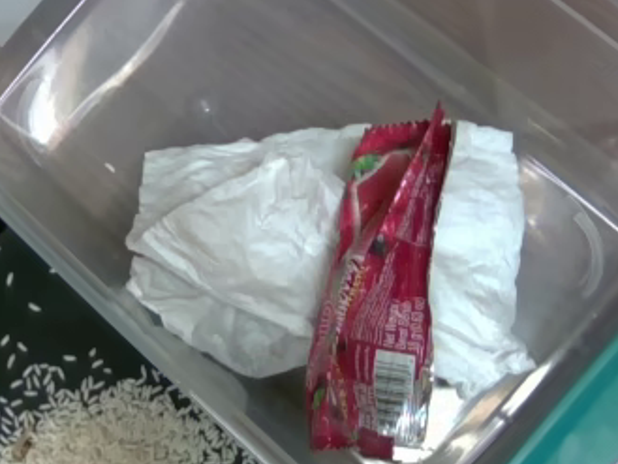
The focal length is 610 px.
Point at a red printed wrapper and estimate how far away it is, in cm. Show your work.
Pixel: (370, 346)
Endpoints: (362, 450), (391, 125)
Size in pixels = √((391 - 362)² + (450 - 125)²) = 326 px
True size ≈ 12.9 cm
Distance from the camera = focal length × true size / size in pixels = 610 × 12.9 / 326 = 24.1 cm
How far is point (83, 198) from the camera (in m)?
0.305
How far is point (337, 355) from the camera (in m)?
0.214
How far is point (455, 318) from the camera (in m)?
0.249
